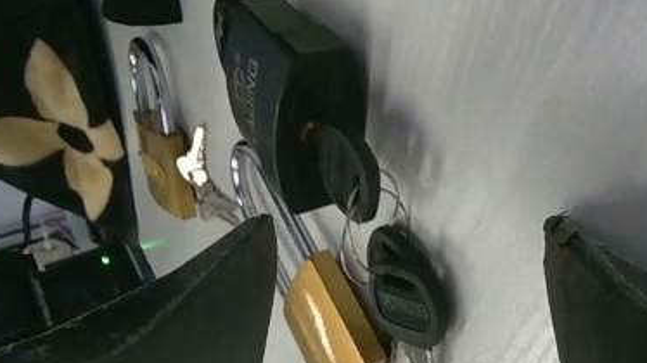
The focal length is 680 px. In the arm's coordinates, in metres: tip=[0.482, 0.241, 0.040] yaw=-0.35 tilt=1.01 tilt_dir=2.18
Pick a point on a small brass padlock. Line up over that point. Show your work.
Small brass padlock: pixel (163, 140)
Going straight down, the gripper lands at: (501, 194)
Gap right in the image ≈ -0.248 m
Gap up in the image ≈ -0.060 m, after correcting for the viewing angle (in raw pixels, the point is above the landing spot)
Image right, in the arm's axes = (cos(yaw), sin(yaw)) = (cos(-0.35), sin(-0.35)) = (0.939, -0.343)
Image up, in the arm's axes = (-sin(yaw), cos(yaw)) = (0.343, 0.939)
Move = gap right · image right + gap up · image up = -0.248 · (0.939, -0.343) + (-0.060) · (0.343, 0.939) = (-0.253, 0.029) m
Target = tip + move = (0.482, 0.241) + (-0.253, 0.029) = (0.229, 0.270) m
Distance to move = √((-0.253)² + 0.029²) = 0.255 m
Lined up before moving (within 0.02 m)? 0.255 ≥ 0.02, so no
